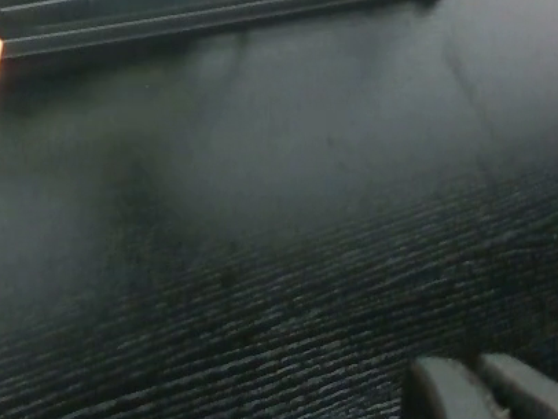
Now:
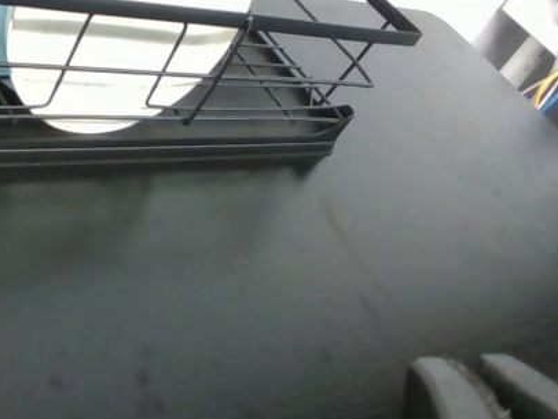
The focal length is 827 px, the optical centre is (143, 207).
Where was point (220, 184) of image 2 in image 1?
[325, 39]
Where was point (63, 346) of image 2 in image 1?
[145, 250]
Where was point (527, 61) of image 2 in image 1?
out of view
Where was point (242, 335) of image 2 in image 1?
[338, 221]
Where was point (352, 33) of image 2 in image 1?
out of view
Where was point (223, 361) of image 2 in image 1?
[314, 253]
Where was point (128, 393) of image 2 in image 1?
[211, 296]
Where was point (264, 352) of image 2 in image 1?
[361, 238]
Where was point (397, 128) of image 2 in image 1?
out of view
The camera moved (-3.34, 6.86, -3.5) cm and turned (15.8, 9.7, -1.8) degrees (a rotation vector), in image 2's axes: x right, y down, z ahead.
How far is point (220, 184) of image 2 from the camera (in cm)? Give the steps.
Same point in image 1: (325, 39)
Lens distortion: small
Without the rotation = (325, 39) rotated by (-15.8, -9.7, 1.8) degrees = (181, 274)
Disparity in y = 274 − 184 = 90 px
Pixels from centre = 274 − 207 = 67 px
Depth = (focal length × move down − pixels from centre × move ahead) / disparity = (827 × 6.86 − 67 × (-3.5)) / 90 = (5673.22 − (-234.5)) / 90 = 5907.72 / 90 = 65.6 cm
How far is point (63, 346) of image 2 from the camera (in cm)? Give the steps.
Same point in image 1: (145, 250)
Lens distortion: small
Without the rotation = (145, 250) rotated by (-15.8, -9.7, 1.8) degrees = (-6, 489)
Disparity in y = 489 − 346 = 143 px
Pixels from centre = 489 − 207 = 282 px
Depth = (focal length × move down − pixels from centre × move ahead) / disparity = (827 × 6.86 − 282 × (-3.5)) / 143 = (5673.22 − (-987)) / 143 = 6660.22 / 143 = 46.6 cm
